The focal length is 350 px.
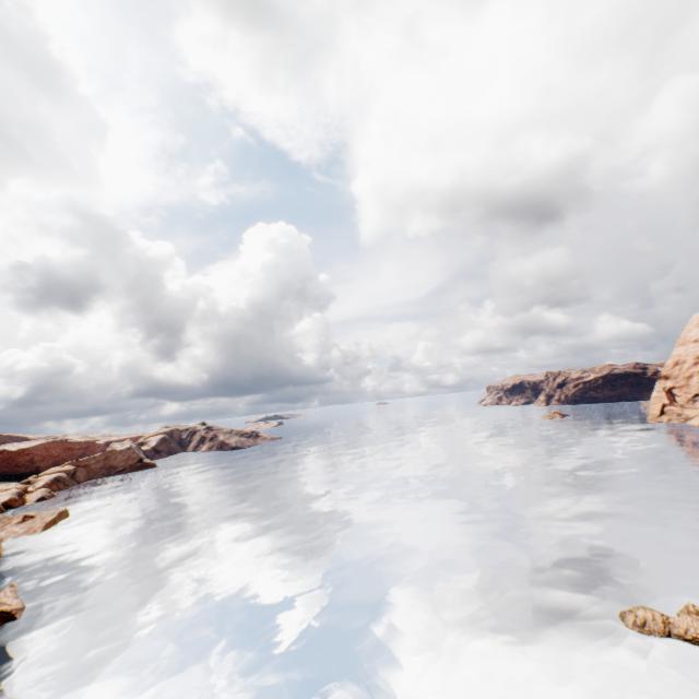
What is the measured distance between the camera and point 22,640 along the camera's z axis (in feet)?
86.5

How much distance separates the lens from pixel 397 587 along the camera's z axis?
91.3ft

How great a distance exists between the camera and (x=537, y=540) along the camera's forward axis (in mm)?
32969

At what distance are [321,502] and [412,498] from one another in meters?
13.5

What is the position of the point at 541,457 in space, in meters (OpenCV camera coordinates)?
(35.61, 19.99, 64.94)

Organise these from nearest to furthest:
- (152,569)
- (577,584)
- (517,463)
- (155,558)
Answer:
(577,584), (152,569), (155,558), (517,463)

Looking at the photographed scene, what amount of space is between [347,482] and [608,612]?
44.1m

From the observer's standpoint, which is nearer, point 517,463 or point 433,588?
point 433,588

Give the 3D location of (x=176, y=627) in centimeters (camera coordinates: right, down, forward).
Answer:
(-1281, 2057, 2586)

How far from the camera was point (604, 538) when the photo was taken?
104ft

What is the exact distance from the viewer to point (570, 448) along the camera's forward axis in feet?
227

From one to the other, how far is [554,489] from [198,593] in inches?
1708

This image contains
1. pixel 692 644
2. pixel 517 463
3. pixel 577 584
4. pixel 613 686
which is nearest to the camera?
pixel 613 686

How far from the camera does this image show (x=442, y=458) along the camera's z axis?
241 ft

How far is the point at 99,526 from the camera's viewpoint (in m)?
52.7

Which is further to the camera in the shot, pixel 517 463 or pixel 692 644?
pixel 517 463

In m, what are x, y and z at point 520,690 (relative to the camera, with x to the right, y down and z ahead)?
(8.55, 17.07, 17.48)

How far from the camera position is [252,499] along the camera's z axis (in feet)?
191

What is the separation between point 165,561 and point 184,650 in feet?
55.8

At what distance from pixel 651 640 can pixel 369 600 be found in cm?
1713

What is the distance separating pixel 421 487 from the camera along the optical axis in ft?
178

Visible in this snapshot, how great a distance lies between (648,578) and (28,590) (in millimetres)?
54550

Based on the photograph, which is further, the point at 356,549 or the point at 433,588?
the point at 356,549
